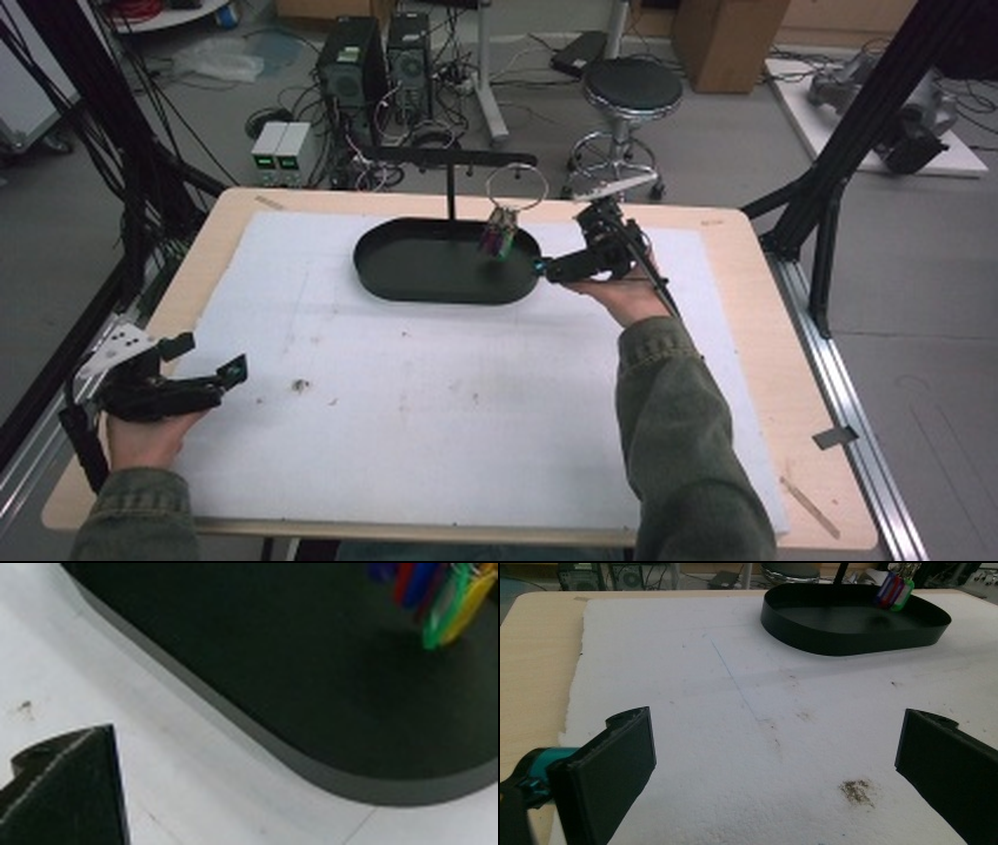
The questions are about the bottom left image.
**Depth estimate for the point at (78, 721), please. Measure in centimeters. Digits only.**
30

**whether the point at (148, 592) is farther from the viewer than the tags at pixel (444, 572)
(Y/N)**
Y

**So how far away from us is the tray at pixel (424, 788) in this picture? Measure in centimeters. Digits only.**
23

